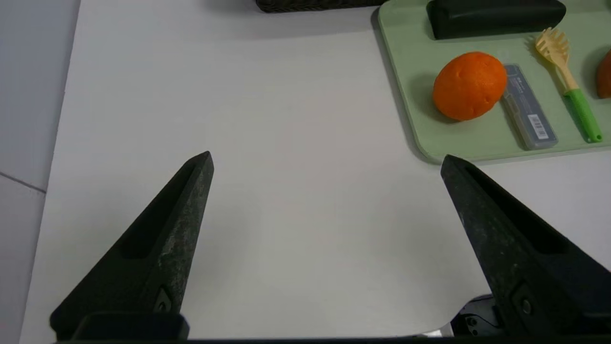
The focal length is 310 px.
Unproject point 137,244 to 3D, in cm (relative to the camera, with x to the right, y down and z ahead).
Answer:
(-4.3, 1.8, 7.9)

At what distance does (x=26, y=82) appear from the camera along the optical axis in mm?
324

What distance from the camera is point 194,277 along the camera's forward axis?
306mm

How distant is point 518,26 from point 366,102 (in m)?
0.25

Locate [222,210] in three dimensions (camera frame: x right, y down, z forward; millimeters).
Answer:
(-89, 39, 334)

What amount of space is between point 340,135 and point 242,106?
0.13 m

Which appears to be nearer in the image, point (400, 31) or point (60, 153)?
point (60, 153)

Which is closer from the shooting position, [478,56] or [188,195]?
[188,195]

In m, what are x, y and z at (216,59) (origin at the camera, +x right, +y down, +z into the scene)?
(-0.119, -0.154, 0.413)

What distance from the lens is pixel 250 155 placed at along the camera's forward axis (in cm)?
36.1

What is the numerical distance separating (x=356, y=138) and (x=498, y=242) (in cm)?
29.2

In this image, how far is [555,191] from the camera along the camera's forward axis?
356mm

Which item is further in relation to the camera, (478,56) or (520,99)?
(520,99)

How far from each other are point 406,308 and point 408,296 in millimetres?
12

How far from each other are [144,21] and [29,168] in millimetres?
250

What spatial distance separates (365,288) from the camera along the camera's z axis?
309 millimetres

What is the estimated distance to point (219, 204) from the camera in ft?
1.10

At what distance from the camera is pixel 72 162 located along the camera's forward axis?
34.8 cm

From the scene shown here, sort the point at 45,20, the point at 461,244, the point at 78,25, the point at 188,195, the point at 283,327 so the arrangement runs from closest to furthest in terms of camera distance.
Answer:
1. the point at 188,195
2. the point at 283,327
3. the point at 461,244
4. the point at 45,20
5. the point at 78,25

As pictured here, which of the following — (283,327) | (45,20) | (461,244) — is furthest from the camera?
(45,20)

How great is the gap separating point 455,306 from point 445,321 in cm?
1.9

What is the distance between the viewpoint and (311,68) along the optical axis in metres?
0.41

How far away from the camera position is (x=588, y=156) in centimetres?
37.5
